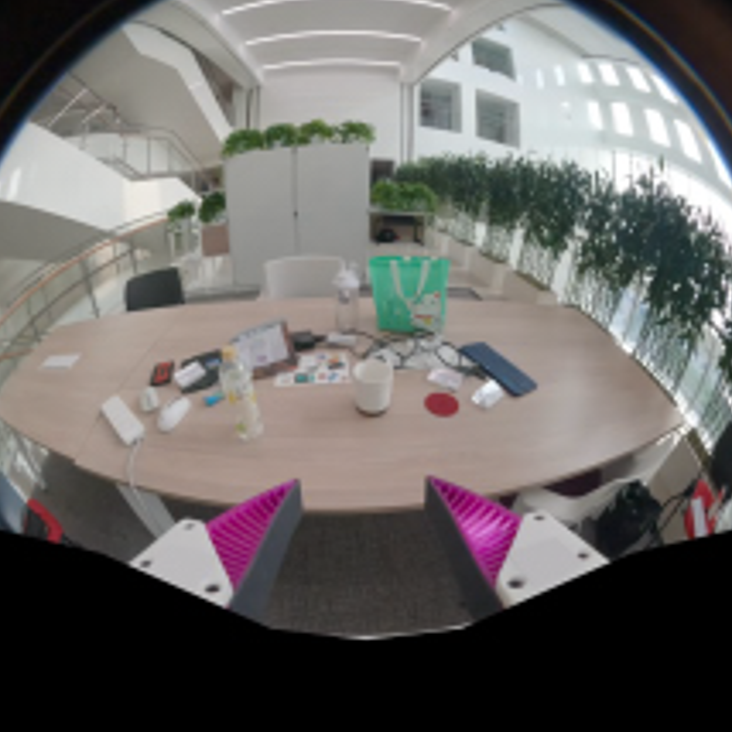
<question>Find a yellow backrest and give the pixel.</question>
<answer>not in view</answer>
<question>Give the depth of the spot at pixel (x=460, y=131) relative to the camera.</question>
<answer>approx. 6072 mm</answer>
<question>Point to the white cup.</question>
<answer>(x=374, y=388)</answer>
